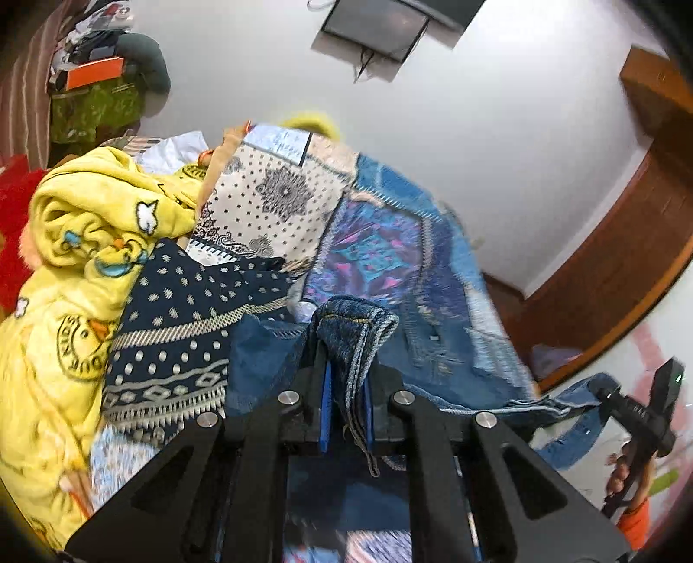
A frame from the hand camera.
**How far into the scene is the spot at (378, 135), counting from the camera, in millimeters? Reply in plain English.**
The camera is 1201 mm from the spot at (378, 135).

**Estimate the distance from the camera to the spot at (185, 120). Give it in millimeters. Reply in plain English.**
The camera is 1039 mm from the spot at (185, 120).

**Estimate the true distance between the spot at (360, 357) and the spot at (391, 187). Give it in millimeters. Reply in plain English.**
Just about 611 mm.

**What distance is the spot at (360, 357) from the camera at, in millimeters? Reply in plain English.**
That's 89 mm.

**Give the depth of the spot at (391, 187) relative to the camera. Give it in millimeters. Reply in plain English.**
633 mm or so.

